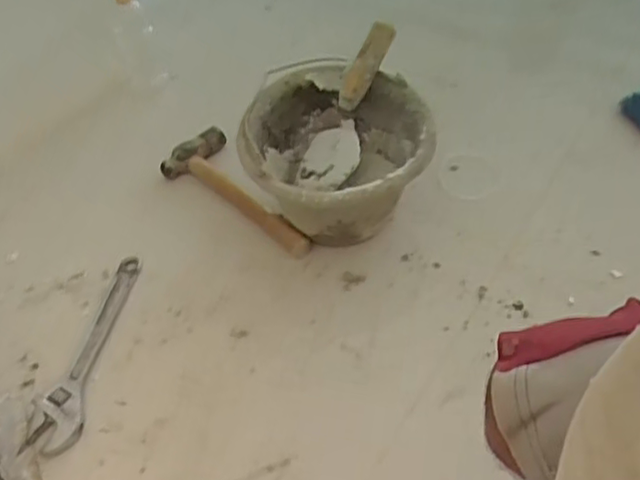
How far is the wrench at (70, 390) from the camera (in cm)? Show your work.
Opposite edges: (125, 258), (51, 455)
Physical size across the view: about 28.2 cm
Size in the image = sqrt((125 - 51)^2 + (455 - 258)^2) = 210 px
Focal length: about 650 px
Distance = focal length * physical size / size in the image = 650 * 28.2 / 210 = 87.3 cm
